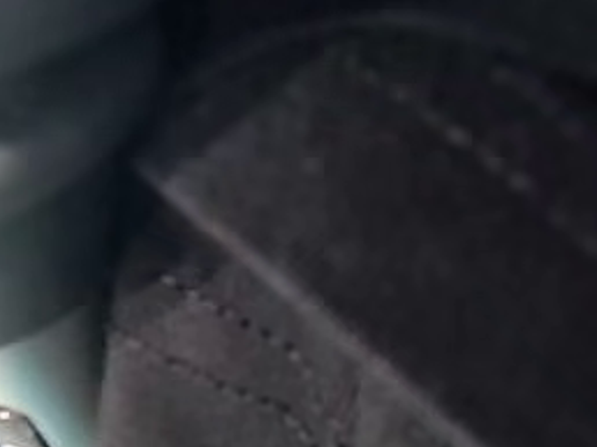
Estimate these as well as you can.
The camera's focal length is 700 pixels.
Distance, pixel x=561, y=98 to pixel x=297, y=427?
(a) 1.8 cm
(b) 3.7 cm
b
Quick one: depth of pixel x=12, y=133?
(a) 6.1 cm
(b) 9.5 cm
a
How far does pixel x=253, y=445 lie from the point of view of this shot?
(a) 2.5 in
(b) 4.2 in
a
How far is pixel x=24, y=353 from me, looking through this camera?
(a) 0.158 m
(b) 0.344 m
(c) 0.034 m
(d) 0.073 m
d
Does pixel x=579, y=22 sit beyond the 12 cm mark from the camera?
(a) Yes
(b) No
b
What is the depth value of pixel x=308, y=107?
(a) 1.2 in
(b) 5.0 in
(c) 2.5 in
c
